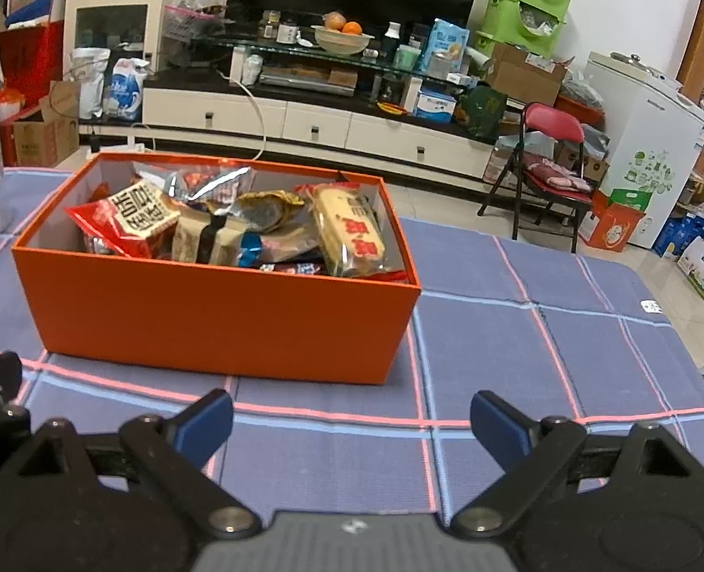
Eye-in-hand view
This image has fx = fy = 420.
**Question:** depth from camera for the surface at x=261, y=23
Tell me briefly.
**Answer:** Roughly 133 cm.

**Question:** What's the depth to the surface at x=516, y=150? Answer in a sentence.
**Answer:** I'd estimate 139 cm.

**Question:** depth check: the surface at x=235, y=479 beyond the surface at x=76, y=40?
**Answer:** no

**Question:** how much farther is the surface at x=432, y=152 compared to the surface at x=549, y=174
Tell me briefly.
**Answer:** 23 cm, approximately.

**Question:** How much distance lies between the surface at x=76, y=40 and the surface at x=261, y=23, point to point? Answer in a sentence.
**Answer:** My estimate is 82 cm.

**Question:** From the camera, how far is the surface at x=478, y=60? Tell me briefly.
**Answer:** Looks like 163 cm.

